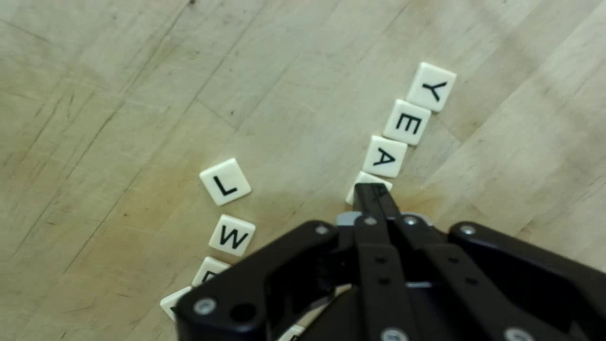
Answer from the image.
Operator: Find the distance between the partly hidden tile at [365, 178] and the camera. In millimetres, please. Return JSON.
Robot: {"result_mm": 180}
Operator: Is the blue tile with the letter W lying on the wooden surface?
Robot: The tile with the W is on the wooden surface, but it is off-white, not blue.
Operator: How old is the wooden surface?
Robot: Can't tell from the photo.
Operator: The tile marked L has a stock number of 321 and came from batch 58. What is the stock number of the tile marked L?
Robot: 321
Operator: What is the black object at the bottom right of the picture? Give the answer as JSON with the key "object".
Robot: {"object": "gripper"}
